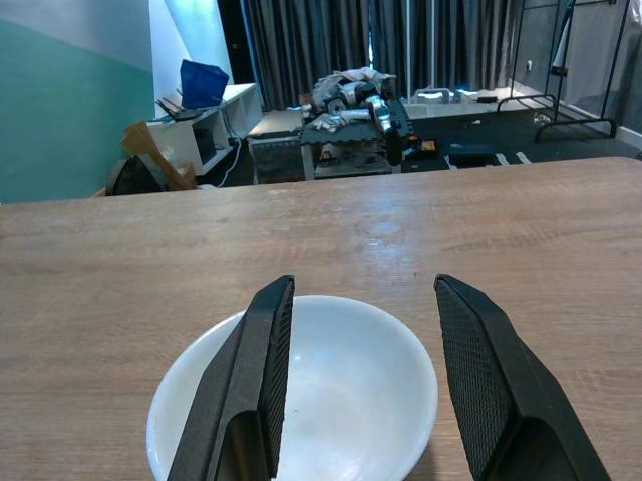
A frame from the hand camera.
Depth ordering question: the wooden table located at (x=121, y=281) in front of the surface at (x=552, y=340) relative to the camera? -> Nope.
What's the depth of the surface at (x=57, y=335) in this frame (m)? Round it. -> 0.35
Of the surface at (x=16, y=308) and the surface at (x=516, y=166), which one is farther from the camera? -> surface at (x=516, y=166)
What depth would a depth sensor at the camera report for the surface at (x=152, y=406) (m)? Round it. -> 0.21
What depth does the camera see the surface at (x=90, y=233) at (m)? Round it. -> 0.54
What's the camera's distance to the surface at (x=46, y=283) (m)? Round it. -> 0.43
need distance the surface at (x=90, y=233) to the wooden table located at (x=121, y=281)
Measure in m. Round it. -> 0.17
